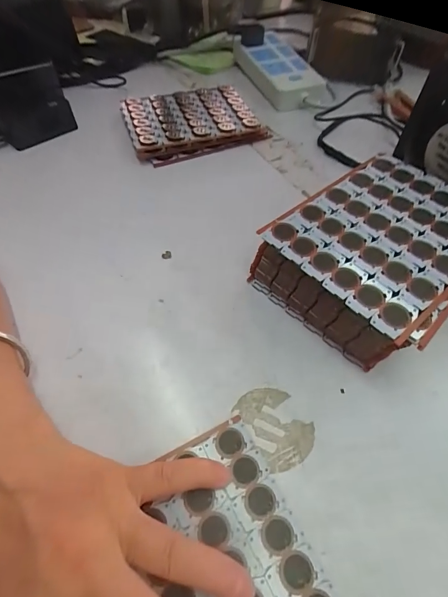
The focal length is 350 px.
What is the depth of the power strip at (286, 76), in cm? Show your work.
Edge pixels: (236, 42), (295, 109)
True span ~ 12.3 cm
Apparent span = sqrt((295 - 236)**2 + (109 - 42)**2) = 89 px
Depth = focal length * true span / apparent span = 350 * 12.3 / 89 = 48.4 cm
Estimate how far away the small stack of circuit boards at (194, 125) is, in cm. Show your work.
Edge pixels: (130, 138), (249, 107)
True span ~ 14.5 cm
Apparent span = sqrt((249 - 130)**2 + (138 - 107)**2) = 123 px
Depth = focal length * true span / apparent span = 350 * 14.5 / 123 = 41.3 cm
